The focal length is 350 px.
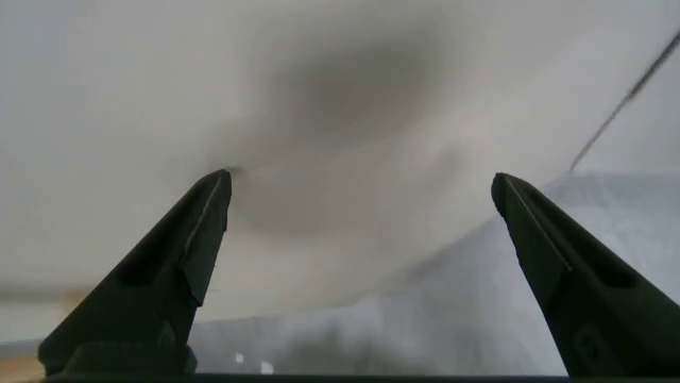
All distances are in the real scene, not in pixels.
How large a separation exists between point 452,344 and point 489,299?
0.332 feet

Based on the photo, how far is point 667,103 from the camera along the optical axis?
31.8cm

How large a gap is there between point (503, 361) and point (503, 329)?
5.0cm

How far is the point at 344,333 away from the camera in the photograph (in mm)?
673

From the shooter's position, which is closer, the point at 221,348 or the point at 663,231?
the point at 663,231

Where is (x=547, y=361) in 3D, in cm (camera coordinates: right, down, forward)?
(33.1, 27.1, 54.5)

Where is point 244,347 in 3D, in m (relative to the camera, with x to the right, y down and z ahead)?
(-0.203, 0.339, 0.744)

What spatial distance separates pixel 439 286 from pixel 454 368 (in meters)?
0.14

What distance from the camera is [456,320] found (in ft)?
1.99

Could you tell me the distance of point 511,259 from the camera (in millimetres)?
600

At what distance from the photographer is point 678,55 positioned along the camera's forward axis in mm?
260

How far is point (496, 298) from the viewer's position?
0.59 meters

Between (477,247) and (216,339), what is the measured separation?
0.60m

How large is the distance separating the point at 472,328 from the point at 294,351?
1.141 ft

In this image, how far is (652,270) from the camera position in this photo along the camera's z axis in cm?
53.0

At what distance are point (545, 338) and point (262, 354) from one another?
531mm

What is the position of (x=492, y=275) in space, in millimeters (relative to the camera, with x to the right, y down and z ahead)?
(269, 148, 605)

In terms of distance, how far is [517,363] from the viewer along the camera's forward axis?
558mm

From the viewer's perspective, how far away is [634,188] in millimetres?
564

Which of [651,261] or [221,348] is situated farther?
[221,348]
